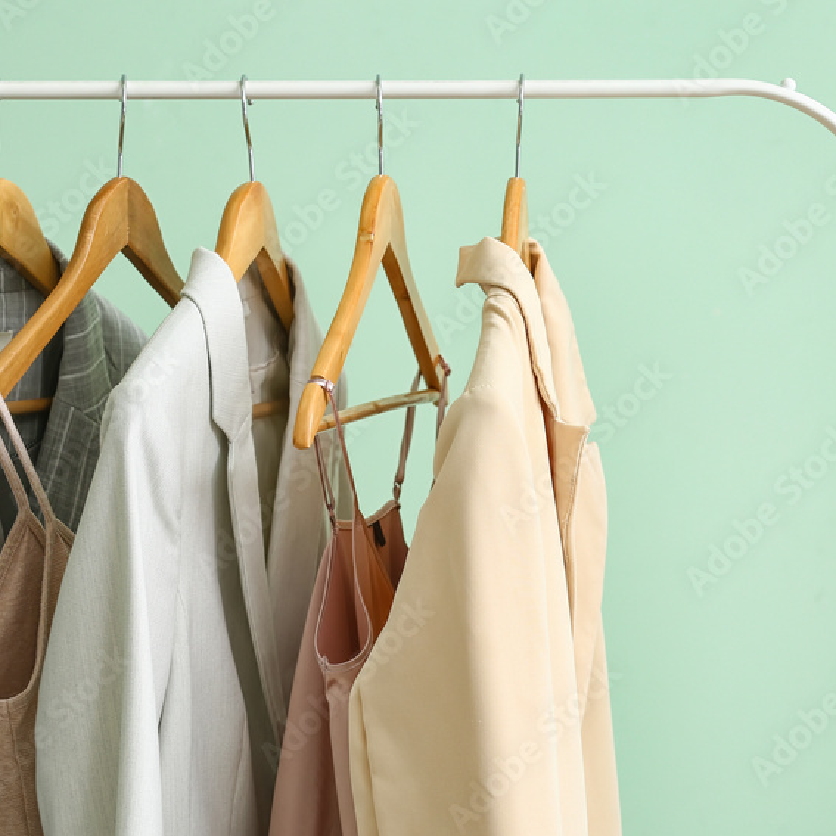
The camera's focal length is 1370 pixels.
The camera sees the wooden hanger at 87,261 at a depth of 91.7cm.
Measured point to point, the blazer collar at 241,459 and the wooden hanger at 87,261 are 16.7cm apart.
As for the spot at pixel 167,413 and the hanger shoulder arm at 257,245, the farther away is the hanger shoulder arm at 257,245.
